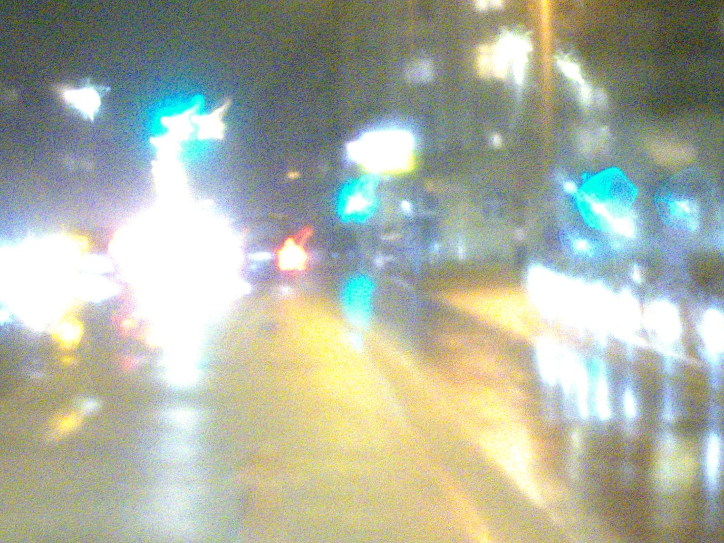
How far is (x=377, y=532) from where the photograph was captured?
28.1ft

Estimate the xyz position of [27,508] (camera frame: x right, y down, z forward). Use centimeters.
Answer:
(-168, 119, 903)

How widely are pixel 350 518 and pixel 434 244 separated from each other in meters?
49.3

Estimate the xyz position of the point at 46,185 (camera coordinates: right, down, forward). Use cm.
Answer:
(-1172, -318, 6690)

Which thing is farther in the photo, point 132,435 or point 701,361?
point 701,361

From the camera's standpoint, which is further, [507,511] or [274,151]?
[274,151]

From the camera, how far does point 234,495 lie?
31.2 ft

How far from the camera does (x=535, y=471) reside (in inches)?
414

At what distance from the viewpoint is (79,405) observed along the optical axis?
46.6 feet

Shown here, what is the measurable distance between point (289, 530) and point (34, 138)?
59574 millimetres

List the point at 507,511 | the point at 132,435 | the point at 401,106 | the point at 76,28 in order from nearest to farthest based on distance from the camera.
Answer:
the point at 507,511 → the point at 132,435 → the point at 401,106 → the point at 76,28

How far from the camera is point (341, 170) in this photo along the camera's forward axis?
190ft

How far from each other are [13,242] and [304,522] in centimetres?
6307

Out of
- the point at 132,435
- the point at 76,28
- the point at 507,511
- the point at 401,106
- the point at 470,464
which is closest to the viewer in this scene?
the point at 507,511

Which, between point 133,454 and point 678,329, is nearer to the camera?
point 133,454

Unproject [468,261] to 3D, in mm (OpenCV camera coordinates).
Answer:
(3412, -306, 57856)

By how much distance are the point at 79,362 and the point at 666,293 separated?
6081mm

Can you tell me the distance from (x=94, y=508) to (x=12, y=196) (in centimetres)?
5882

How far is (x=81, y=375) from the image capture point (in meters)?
16.6

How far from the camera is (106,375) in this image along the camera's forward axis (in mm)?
16517

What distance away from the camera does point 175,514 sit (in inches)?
349

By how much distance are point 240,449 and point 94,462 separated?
43.5 inches

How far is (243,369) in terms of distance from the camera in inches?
684
